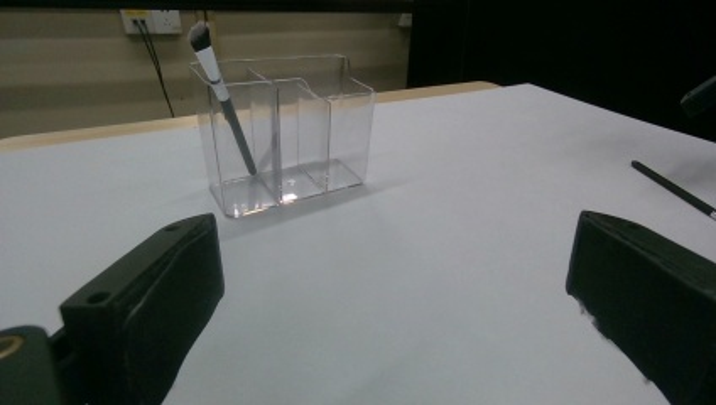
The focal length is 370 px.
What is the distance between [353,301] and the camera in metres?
0.221

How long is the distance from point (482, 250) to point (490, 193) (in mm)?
90

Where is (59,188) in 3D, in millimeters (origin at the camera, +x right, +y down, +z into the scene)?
(-243, -12, 295)

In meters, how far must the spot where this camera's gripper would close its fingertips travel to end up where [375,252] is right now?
0.149

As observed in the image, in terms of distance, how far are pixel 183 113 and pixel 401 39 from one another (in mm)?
1113

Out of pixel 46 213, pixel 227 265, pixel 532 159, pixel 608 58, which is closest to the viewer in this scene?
pixel 227 265

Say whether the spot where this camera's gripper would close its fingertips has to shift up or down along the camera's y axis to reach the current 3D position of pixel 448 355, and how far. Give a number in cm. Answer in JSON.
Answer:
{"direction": "down", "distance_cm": 7.4}

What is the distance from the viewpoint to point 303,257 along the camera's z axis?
0.249 meters

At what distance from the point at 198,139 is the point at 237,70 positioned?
13.9 cm

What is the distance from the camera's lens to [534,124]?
1.677 feet

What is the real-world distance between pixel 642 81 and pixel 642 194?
0.831 m

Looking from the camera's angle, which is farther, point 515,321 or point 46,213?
point 46,213

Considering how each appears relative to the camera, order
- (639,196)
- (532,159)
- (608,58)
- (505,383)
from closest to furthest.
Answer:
(505,383) → (639,196) → (532,159) → (608,58)

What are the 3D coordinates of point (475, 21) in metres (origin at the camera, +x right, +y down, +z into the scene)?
(0.456, -0.711, 1.426)

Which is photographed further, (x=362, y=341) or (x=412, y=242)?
(x=412, y=242)

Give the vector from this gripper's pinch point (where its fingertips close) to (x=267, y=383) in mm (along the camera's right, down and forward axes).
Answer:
(-53, 79, 60)

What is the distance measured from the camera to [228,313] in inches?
8.10

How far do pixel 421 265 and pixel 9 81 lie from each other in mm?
1435

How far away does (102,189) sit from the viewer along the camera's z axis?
0.296m

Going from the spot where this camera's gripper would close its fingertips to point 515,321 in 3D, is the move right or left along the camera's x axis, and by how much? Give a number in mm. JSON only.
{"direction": "right", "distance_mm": 83}

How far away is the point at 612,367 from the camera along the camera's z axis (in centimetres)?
19.5

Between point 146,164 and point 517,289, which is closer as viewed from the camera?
point 517,289

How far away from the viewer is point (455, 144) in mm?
431

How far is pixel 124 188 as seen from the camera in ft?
0.989

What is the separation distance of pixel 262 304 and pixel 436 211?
0.162 m

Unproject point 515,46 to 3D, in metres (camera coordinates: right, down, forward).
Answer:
(0.558, -0.556, 1.296)

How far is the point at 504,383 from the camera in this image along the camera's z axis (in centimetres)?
18.3
